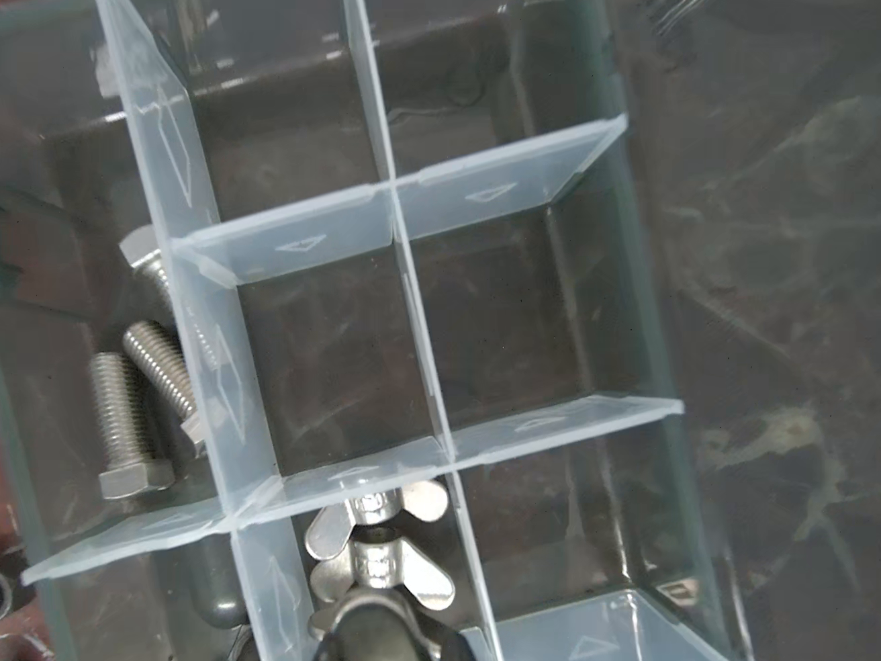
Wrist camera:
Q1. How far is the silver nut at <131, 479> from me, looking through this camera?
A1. About 15 centimeters

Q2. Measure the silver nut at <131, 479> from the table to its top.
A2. About 3 centimeters

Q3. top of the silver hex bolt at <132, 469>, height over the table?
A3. About 3 centimeters

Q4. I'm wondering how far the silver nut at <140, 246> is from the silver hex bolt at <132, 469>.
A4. About 7 centimeters

